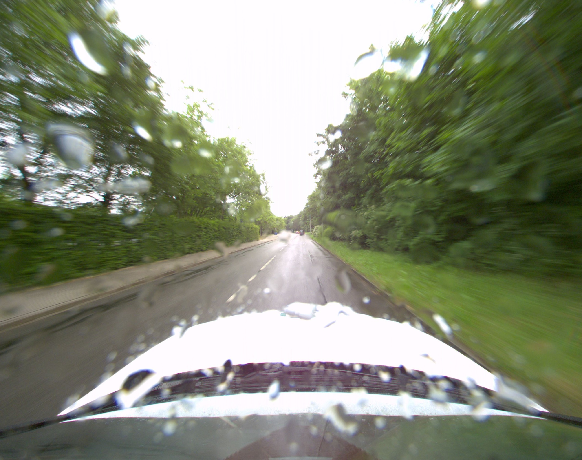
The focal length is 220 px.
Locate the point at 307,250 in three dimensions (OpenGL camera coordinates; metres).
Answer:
(0.96, -1.65, -16.77)

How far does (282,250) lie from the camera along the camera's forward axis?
55.6 feet

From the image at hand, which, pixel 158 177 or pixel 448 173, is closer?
pixel 448 173

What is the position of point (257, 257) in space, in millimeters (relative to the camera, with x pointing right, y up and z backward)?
(-2262, -1681, -12967)

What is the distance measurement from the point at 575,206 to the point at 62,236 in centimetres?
1279

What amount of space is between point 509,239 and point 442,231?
1.92 metres

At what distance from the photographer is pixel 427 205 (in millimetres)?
6421

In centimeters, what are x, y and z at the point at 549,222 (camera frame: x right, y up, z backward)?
(547, 14, -469)

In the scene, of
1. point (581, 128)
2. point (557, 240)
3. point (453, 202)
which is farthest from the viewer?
point (453, 202)

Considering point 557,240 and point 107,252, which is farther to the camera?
point 107,252

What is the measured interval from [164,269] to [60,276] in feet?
9.47

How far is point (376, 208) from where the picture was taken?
12.0m

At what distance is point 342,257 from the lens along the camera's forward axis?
10797 mm

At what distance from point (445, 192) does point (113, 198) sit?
16685 millimetres

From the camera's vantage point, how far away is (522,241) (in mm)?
4139

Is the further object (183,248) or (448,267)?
(183,248)

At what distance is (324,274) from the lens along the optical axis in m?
7.57

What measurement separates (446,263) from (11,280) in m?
11.3

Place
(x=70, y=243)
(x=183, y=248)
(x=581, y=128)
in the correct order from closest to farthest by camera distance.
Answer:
(x=581, y=128) < (x=70, y=243) < (x=183, y=248)

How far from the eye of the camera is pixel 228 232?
69.6 ft

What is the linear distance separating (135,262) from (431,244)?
11.8m

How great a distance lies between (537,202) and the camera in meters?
4.72

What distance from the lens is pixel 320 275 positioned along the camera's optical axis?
7.39 metres
